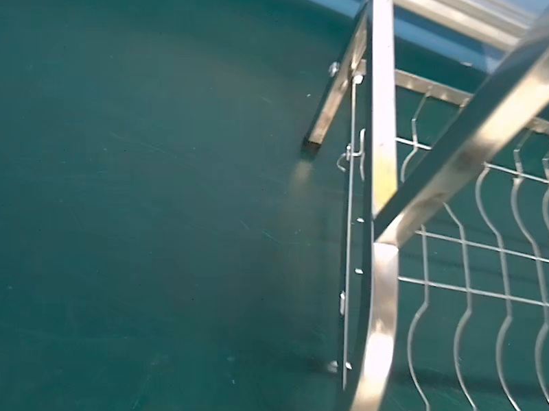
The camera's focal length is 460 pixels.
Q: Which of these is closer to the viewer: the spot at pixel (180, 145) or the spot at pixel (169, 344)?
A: The spot at pixel (169, 344) is closest.
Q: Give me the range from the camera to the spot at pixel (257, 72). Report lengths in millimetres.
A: 412 mm, roughly.
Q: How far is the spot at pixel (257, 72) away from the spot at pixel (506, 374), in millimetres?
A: ~311 mm
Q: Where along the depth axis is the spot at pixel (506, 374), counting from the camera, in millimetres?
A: The spot at pixel (506, 374) sits about 330 mm away.
